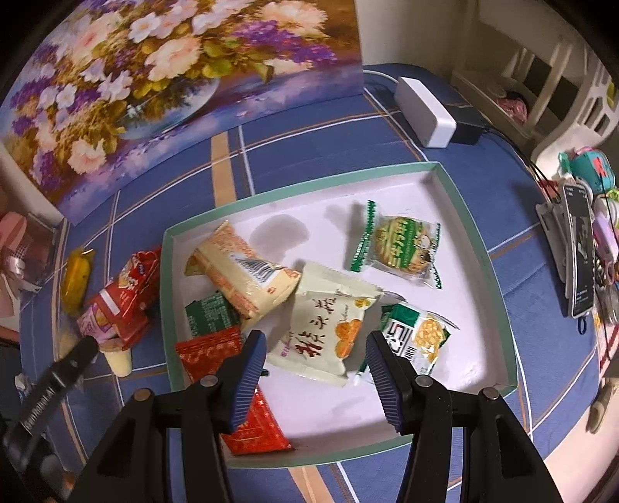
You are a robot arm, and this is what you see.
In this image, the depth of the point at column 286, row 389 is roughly 18 centimetres.
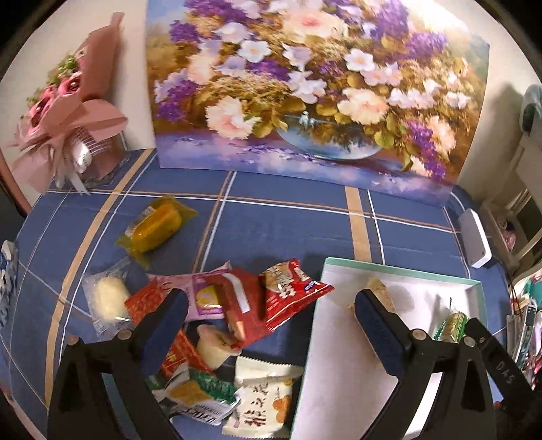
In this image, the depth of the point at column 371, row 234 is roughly 28 centimetres.
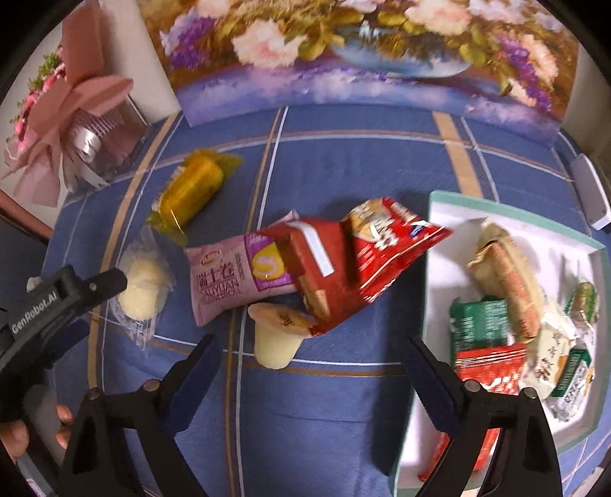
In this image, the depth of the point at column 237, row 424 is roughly 15 centimetres.
